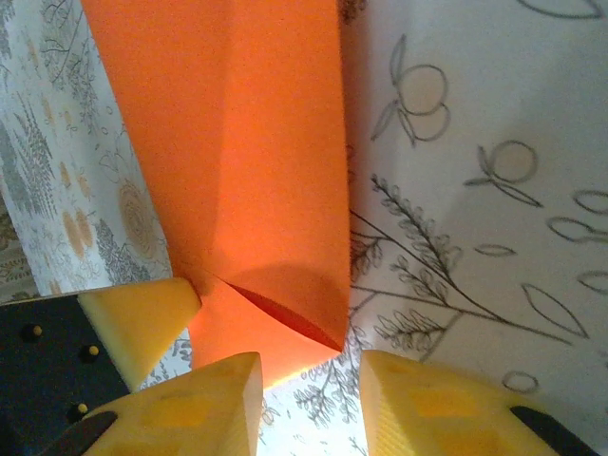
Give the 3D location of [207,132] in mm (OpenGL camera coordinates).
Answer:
(-30, 29, -112)

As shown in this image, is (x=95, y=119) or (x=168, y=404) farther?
(x=95, y=119)

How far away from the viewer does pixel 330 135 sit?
83mm

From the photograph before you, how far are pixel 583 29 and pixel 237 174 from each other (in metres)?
0.08

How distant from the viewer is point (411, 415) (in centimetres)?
6.2

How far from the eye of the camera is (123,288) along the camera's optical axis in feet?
0.40

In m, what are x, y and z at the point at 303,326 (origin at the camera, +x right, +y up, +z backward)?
(-0.001, -0.028, -0.107)

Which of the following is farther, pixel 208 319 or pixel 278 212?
pixel 208 319

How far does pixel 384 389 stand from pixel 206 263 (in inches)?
3.34

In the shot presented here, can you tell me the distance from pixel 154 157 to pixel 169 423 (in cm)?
10.3

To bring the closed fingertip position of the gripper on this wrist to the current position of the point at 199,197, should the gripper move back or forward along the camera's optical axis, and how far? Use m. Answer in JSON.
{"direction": "forward", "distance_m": 0.032}

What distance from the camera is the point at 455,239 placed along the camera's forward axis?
71 millimetres

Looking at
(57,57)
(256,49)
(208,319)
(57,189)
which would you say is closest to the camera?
(256,49)

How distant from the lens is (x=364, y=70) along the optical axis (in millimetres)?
74

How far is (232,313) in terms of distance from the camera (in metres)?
0.13

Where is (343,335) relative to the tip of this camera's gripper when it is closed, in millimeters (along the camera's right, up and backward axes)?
(9, 7, -5)

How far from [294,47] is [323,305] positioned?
0.06 metres

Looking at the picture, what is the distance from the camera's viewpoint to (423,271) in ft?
0.26

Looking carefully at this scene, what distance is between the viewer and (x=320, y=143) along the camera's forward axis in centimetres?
8.5

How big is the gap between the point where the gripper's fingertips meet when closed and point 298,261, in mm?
28

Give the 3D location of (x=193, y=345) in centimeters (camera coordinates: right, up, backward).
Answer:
(-5.1, -5.2, -16.5)

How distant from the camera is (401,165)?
74 millimetres

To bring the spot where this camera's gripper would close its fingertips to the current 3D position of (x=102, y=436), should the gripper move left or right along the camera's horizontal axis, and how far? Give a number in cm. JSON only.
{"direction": "left", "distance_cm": 3.3}

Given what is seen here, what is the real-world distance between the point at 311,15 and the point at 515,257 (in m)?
0.06

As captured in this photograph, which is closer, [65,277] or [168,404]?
[168,404]

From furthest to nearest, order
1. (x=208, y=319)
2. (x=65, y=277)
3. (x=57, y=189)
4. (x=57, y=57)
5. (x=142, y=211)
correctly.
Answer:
(x=65, y=277), (x=57, y=189), (x=57, y=57), (x=142, y=211), (x=208, y=319)
